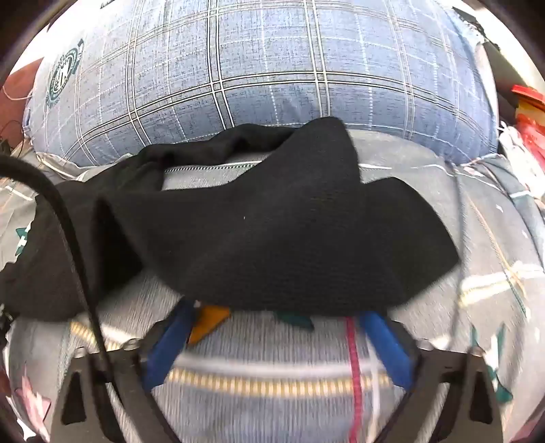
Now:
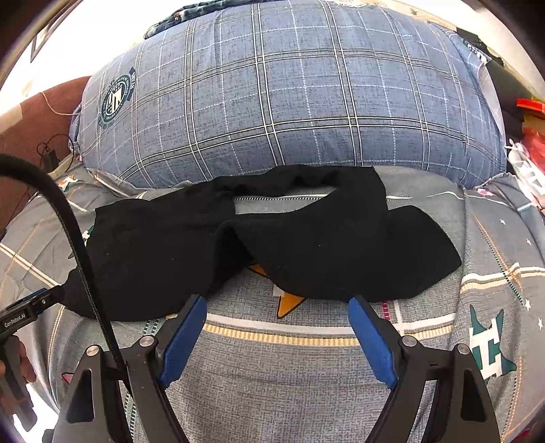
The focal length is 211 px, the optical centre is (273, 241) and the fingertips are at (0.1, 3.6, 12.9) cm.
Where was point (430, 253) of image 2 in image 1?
[419, 244]
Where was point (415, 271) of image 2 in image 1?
[398, 272]
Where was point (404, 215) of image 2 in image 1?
[385, 189]
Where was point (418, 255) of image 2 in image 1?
[403, 247]
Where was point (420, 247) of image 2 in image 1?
[406, 235]
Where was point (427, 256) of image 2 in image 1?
[415, 249]
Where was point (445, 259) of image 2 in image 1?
[438, 254]
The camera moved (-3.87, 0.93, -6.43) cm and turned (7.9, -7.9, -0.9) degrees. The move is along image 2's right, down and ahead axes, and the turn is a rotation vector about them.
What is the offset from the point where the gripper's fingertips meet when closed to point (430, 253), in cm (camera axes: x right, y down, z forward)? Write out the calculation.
In image 1: (419, 244)
Lens distortion: too large to triangulate
Estimated depth ≈ 17.5 cm
Right of the camera ≈ 16.3 cm
Down from the camera ≈ 1.2 cm
From the fingertips = (right, down, depth) − fingertips = (16.3, 1.2, 17.5) − (0.1, 3.6, 12.9) = (16.2, -2.4, 4.6) cm
Between the fingers? no
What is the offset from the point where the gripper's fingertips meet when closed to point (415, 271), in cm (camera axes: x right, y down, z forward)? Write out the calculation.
In image 1: (398, 272)
Lens distortion: large, but it mostly cancels out here
Corrected for the turn = (398, 272) rotated by (-7.9, 7.9, 0.9) degrees = (446, 310)
Shift in y = 310 − 271 = 39 px
Pixels from centre = 310 − 241 = 69 px
Depth = (focal length × move down − pixels from centre × move ahead) ÷ shift = (211 × 0.93 − 69 × (-6.43)) ÷ 39 = (196.23 − (-443.67)) ÷ 39 = 639.9 ÷ 39 = 16.4 cm
Right of the camera ≈ 13.3 cm
Down from the camera ≈ 2.8 cm
From the fingertips = (right, down, depth) − fingertips = (13.3, 2.8, 16.4) − (0.1, 3.6, 12.9) = (13.2, -0.8, 3.5) cm
Between the fingers? no
